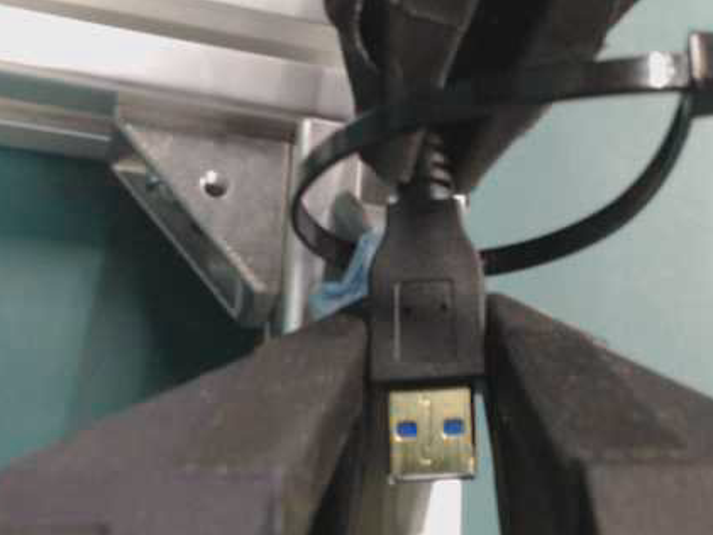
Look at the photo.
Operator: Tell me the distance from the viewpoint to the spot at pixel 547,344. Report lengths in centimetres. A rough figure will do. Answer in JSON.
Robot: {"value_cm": 11}
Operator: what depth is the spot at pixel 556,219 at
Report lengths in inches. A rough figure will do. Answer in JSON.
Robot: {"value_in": 9}
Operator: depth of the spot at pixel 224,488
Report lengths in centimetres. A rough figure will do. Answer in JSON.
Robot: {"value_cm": 7}
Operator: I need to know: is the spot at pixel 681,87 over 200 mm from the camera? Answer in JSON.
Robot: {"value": false}
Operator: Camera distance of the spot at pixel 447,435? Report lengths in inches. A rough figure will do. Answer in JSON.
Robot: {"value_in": 5}
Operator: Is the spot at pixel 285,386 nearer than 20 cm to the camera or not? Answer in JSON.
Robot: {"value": true}
